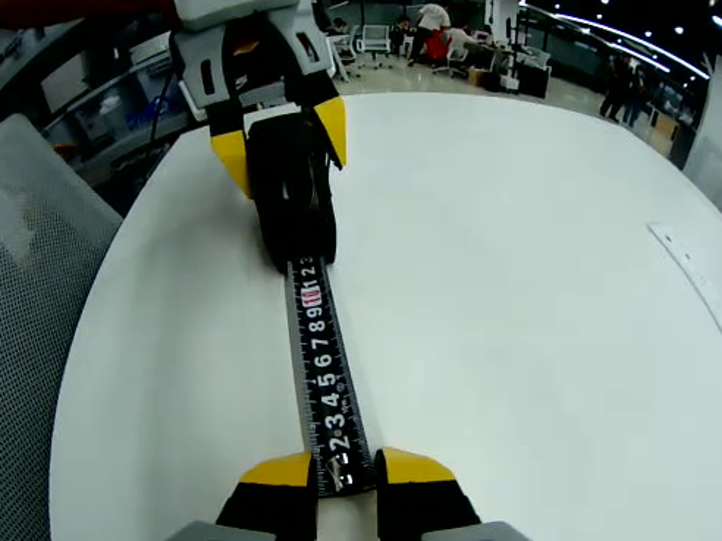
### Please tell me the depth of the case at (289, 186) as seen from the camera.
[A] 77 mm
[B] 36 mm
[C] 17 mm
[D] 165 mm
D

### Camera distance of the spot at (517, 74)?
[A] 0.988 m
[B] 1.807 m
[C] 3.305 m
C

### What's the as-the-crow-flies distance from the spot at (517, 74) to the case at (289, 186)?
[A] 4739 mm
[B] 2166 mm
A

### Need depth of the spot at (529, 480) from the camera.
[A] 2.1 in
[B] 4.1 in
B

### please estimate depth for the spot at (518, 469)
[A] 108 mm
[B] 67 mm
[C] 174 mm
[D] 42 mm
A

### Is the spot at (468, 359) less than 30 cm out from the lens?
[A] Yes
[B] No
A

